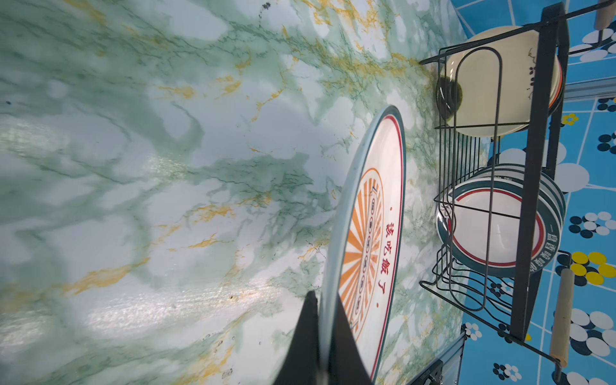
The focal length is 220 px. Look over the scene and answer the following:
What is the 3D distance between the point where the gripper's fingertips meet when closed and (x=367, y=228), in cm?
7.7

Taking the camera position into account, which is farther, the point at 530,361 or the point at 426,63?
the point at 530,361

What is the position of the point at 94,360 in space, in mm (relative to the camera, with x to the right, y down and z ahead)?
(-135, 102, 131)

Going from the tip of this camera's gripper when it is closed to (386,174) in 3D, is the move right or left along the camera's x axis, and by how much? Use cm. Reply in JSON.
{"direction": "right", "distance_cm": 5.4}

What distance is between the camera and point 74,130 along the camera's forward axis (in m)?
0.117

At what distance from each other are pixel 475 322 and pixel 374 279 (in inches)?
31.07

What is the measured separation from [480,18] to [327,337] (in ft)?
2.210

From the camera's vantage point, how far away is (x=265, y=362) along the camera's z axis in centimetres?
21.1

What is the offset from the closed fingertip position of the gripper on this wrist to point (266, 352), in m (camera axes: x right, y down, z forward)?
(-0.051, 0.107, 0.116)

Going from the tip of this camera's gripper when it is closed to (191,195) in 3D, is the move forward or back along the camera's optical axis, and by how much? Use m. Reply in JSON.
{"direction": "forward", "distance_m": 0.060}

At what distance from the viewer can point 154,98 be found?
137 millimetres

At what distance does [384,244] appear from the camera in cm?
19.1

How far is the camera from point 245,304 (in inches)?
7.54

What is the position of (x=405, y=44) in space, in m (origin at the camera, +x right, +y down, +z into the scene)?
(0.129, -0.191, 0.321)

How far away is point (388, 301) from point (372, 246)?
0.068 meters

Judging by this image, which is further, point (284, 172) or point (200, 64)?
point (284, 172)

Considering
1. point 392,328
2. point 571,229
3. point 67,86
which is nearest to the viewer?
point 67,86

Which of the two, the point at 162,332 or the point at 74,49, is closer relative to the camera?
the point at 74,49

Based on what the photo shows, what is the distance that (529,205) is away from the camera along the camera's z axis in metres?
0.262

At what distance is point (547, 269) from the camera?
61.2cm

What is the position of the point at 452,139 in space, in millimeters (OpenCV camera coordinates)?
(299, -86, 480)

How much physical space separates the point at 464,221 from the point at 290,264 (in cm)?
39.0

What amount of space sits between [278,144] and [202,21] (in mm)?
98

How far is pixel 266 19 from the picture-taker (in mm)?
180

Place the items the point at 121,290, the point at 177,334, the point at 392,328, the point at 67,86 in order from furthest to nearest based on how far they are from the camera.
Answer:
the point at 392,328 → the point at 177,334 → the point at 121,290 → the point at 67,86

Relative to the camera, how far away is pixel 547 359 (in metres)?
0.580

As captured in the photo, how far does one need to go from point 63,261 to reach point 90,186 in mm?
40
